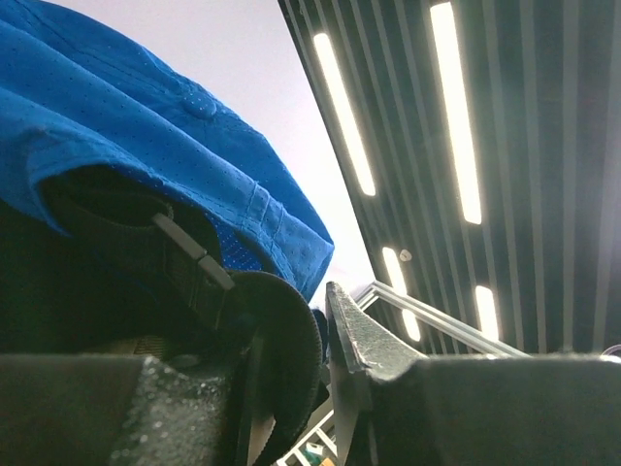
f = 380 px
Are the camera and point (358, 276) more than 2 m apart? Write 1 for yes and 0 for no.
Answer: 0
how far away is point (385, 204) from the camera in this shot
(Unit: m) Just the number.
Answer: 2.89
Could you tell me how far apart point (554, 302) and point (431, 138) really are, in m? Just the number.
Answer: 1.17
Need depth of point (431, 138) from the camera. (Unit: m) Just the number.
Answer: 2.18
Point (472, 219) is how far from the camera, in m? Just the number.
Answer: 2.25
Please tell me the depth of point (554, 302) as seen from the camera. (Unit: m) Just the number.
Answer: 2.11
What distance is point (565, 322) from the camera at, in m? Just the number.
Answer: 2.10
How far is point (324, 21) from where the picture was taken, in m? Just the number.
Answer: 2.32
